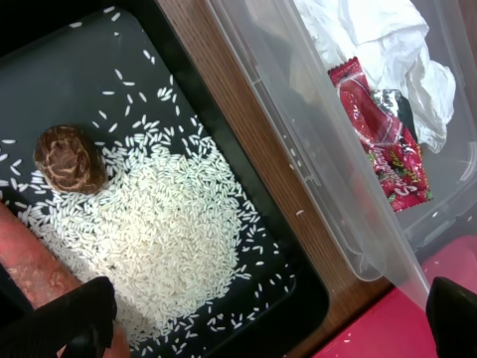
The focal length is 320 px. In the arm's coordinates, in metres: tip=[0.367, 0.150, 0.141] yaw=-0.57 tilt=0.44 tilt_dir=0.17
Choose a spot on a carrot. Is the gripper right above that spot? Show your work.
Carrot: pixel (45, 281)
Where the gripper would land: (204, 193)
Offset right in the image ≈ -0.100 m
Offset up in the image ≈ -0.045 m
Image right, in the arm's axes = (cos(yaw), sin(yaw)) = (cos(-0.57), sin(-0.57)) = (0.842, -0.540)
Image up, in the arm's axes = (-sin(yaw), cos(yaw)) = (0.540, 0.842)
Move = offset right × image right + offset up × image up = -0.100 × (0.842, -0.540) + (-0.045) × (0.540, 0.842) = (-0.108, 0.016) m
Target = tip + move = (0.367, 0.150) + (-0.108, 0.016) = (0.259, 0.166) m
Distance to move = √((-0.108)² + 0.016²) = 0.109 m
Lined up (within 0.02 m)? 0.109 ≥ 0.02, so no
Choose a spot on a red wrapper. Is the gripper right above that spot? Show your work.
Red wrapper: pixel (391, 147)
Where the gripper would land: (204, 193)
Offset right in the image ≈ 0.131 m
Offset up in the image ≈ 0.035 m
Image right, in the arm's axes = (cos(yaw), sin(yaw)) = (cos(-0.57), sin(-0.57)) = (0.842, -0.540)
Image up, in the arm's axes = (-sin(yaw), cos(yaw)) = (0.540, 0.842)
Move = offset right × image right + offset up × image up = 0.131 × (0.842, -0.540) + 0.035 × (0.540, 0.842) = (0.129, -0.041) m
Target = tip + move = (0.367, 0.150) + (0.129, -0.041) = (0.496, 0.109) m
Distance to move = √(0.129² + (-0.041)²) = 0.135 m
Lined up (within 0.02 m)? 0.135 ≥ 0.02, so no
